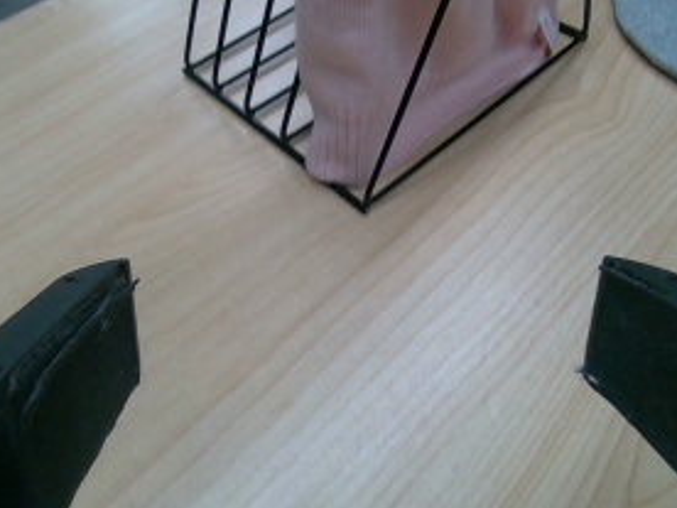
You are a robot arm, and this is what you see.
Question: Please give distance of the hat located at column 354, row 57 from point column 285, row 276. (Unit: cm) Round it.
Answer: 10 cm

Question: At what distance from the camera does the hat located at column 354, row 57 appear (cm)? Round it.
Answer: 21 cm

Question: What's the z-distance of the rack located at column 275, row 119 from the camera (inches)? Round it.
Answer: 12 in

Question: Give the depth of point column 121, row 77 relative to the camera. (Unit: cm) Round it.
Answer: 33 cm

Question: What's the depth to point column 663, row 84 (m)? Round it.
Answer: 0.31 m

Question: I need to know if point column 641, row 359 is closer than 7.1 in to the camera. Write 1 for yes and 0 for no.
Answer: 1

